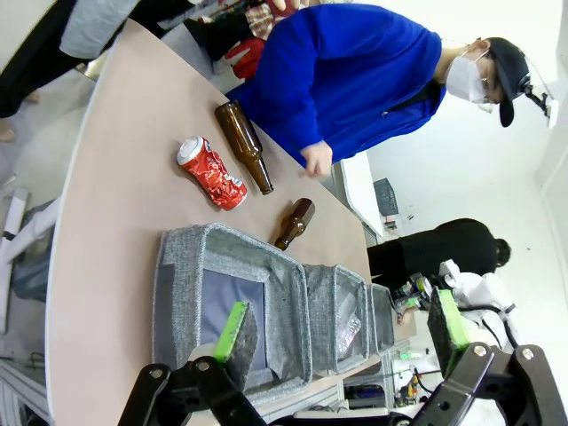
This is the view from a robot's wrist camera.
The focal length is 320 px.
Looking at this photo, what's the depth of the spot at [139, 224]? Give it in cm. 37.3 cm.
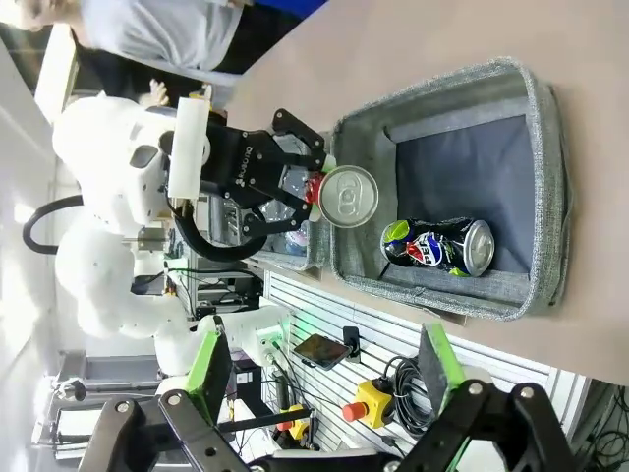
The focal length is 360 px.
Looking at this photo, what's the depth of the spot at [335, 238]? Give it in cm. 47.6 cm.
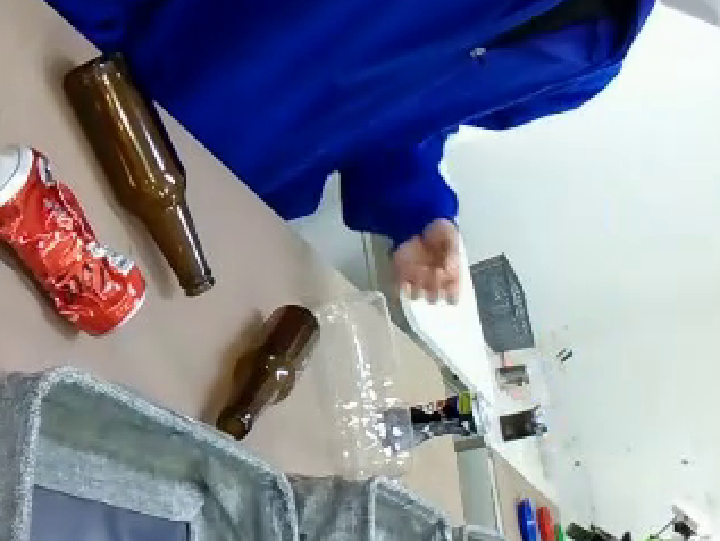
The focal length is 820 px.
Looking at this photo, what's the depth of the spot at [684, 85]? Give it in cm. 283.6 cm.
